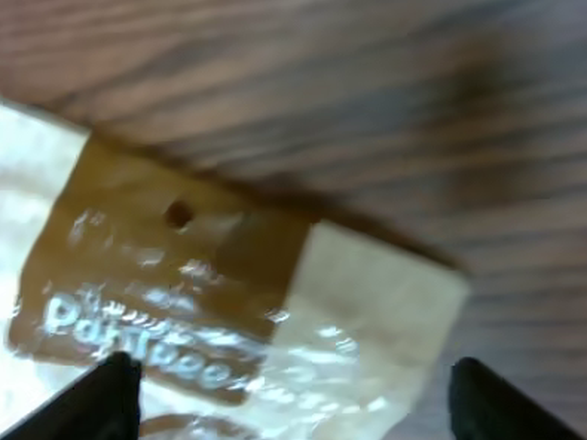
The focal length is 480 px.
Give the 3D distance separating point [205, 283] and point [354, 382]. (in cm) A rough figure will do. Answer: about 5 cm
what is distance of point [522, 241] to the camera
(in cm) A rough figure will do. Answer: about 12 cm
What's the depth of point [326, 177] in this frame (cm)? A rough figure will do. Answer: about 13 cm
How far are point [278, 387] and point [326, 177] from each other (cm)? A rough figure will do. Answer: about 6 cm
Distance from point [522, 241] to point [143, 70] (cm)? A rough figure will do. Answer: about 11 cm
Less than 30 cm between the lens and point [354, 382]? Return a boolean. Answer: true
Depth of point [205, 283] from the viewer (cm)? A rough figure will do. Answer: about 13 cm
